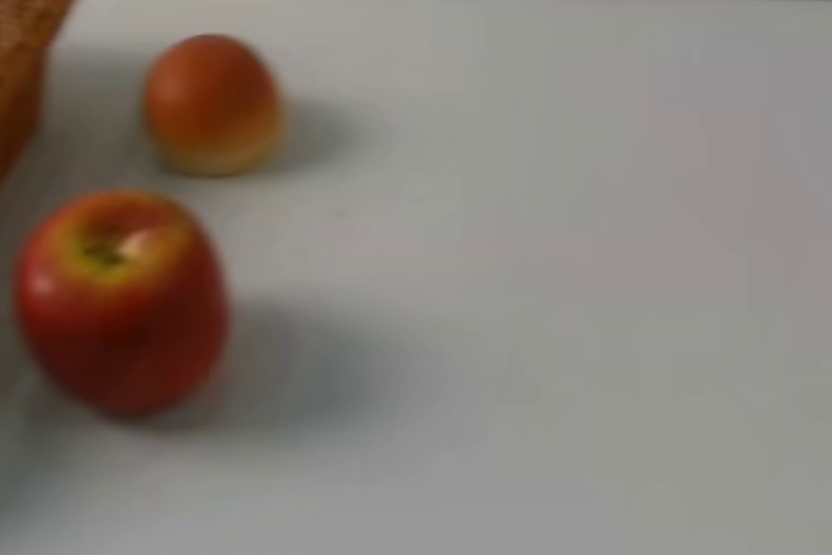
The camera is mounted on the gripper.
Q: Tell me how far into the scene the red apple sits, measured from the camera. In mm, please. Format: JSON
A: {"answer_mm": 426}
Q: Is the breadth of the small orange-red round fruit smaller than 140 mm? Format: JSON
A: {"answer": true}
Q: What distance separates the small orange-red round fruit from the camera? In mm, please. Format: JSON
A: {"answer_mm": 547}
